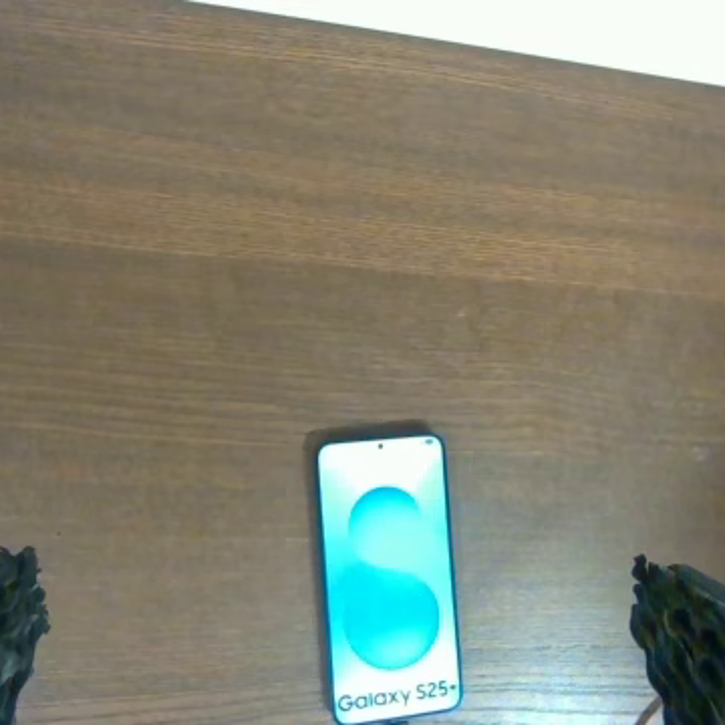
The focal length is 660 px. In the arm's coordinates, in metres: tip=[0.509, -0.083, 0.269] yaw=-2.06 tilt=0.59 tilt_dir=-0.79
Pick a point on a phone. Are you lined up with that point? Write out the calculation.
Phone: at (383, 480)
Spot straight below the gripper: (253, 473)
Gap right in the picture ≈ 0.072 m
Gap up in the picture ≈ -0.003 m
Picture right, in the arm's axes = (cos(yaw), sin(yaw)) = (cos(-2.06), sin(-2.06)) = (-0.470, -0.883)
Picture up, in the arm's axes = (-sin(yaw), cos(yaw)) = (0.883, -0.470)
Move = gap right * picture right + gap up * picture up = 0.072 * (-0.470, -0.883) + (-0.003) * (0.883, -0.470) = (-0.036, -0.062) m
Target = tip + move = (0.509, -0.083) + (-0.036, -0.062) = (0.473, -0.145) m
Length of the move = sqrt((-0.036)^2 + (-0.062)^2) = 0.072 m
Lined up (within 0.02 m)? 0.072 >= 0.02, so no
